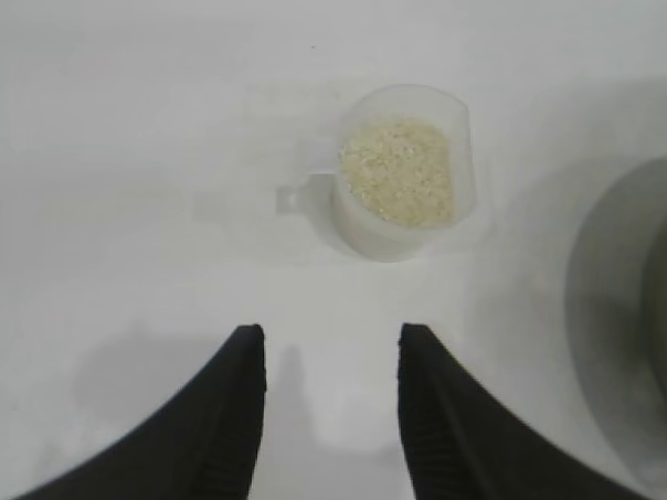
1. Does the camera see the spot at column 455, row 483 at a greater distance than the spot at column 556, row 146?
A) No
B) Yes
A
2. How far from the camera would you say the spot at column 544, row 220 is?
A) 0.621 m
B) 1.185 m
C) 0.325 m
D) 2.260 m
C
3. what depth is the spot at column 266, row 279 at
A) 0.644 m
B) 0.064 m
C) 0.139 m
D) 0.299 m
D
